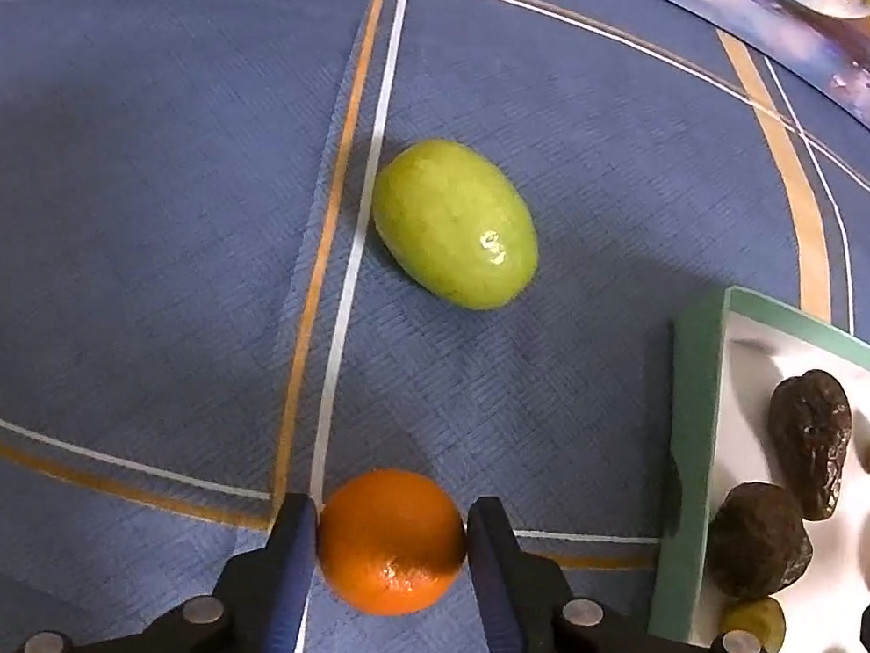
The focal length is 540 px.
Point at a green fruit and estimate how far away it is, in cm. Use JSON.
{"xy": [447, 214], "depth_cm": 12.9}
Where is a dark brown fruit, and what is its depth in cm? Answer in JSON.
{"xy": [808, 416], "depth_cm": 14.2}
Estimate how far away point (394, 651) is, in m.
0.128
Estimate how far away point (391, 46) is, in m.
0.177
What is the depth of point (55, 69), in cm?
15.4
